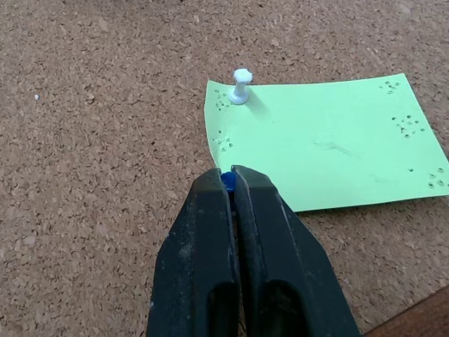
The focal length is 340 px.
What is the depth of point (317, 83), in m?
0.13
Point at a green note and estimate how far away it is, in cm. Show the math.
Pixel: (328, 147)
Endpoints: (209, 148), (437, 139)
Apparent span = √((437 − 209)² + (148 − 139)²) = 228 px
Real span ≈ 7.9 cm
Depth = focal length × real span / apparent span = 340 × 7.9 / 228 = 11.8 cm
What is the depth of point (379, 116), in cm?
12.1
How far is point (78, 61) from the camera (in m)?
0.14
